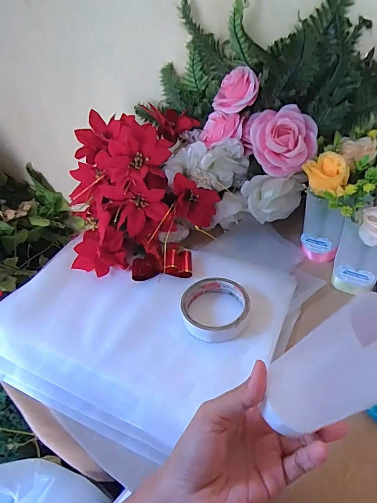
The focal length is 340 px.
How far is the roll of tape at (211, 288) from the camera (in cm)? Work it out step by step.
Edge pixels: (180, 308), (250, 308)
True span: about 8.9 cm
Span in the image = 250 - 180 = 70 px
Depth = focal length * true span / span in the image = 340 * 8.9 / 70 = 43.2 cm
